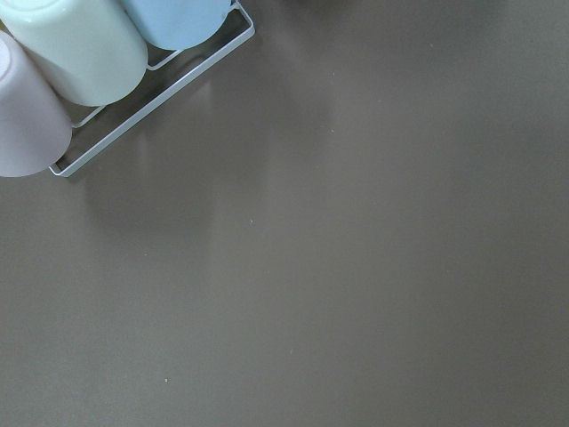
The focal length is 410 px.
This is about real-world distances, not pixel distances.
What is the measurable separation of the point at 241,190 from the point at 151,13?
0.536 feet

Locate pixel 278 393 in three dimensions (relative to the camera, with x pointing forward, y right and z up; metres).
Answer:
(0.376, -0.006, -0.161)

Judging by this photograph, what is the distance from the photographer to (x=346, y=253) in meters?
0.375

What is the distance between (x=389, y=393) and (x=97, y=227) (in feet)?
1.012

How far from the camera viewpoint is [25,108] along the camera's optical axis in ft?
0.862

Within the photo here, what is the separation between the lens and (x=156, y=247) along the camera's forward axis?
1.260ft

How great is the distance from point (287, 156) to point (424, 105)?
13.2cm

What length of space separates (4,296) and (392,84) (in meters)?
0.413

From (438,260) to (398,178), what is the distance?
0.082 metres

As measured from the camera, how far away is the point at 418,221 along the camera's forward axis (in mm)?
373

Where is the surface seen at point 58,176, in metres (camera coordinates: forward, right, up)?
(0.390, -0.214, 0.037)

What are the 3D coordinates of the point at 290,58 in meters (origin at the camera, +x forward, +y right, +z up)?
(0.382, 0.005, 0.145)

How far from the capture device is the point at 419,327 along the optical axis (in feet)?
1.217

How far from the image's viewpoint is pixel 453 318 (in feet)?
1.213

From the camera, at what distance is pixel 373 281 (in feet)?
1.226

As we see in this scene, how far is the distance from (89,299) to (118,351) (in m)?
0.056

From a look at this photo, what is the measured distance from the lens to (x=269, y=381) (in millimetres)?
377

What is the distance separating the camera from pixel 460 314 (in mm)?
370
